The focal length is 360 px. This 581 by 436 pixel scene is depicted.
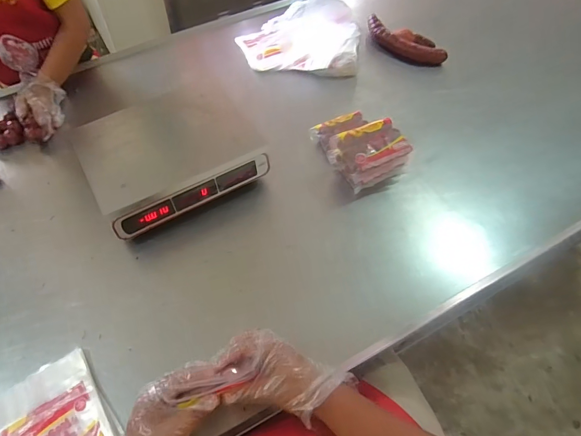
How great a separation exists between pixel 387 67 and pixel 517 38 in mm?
639

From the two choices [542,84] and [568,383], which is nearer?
[542,84]

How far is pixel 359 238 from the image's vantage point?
2.495 ft

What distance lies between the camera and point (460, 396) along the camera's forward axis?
1340 millimetres

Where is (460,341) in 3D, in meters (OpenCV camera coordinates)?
(0.637, 0.478, 1.436)

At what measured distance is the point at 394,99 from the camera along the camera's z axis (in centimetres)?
98.6

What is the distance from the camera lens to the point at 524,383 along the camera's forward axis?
138.7 cm

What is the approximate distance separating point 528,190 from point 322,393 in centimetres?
64.6

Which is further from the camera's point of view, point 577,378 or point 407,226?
point 577,378

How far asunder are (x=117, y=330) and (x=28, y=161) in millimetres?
513

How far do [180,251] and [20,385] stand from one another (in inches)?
13.49

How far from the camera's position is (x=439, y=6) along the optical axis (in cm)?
138.6

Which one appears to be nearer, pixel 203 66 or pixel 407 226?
pixel 407 226

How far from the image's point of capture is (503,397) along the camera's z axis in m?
1.354

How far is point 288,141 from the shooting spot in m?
0.886

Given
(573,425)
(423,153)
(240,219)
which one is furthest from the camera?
(573,425)

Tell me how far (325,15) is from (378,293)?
75.8 cm

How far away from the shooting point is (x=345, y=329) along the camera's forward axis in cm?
66.2

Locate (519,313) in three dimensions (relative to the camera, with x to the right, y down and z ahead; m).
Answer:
(0.907, 0.390, 1.541)

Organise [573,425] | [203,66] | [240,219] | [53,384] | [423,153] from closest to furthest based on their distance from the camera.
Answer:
1. [53,384]
2. [240,219]
3. [423,153]
4. [203,66]
5. [573,425]

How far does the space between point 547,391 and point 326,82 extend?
1.339m

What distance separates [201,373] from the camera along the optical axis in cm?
48.2

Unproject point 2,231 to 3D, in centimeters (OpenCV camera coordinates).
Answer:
(-61.6, 3.0, 71.2)
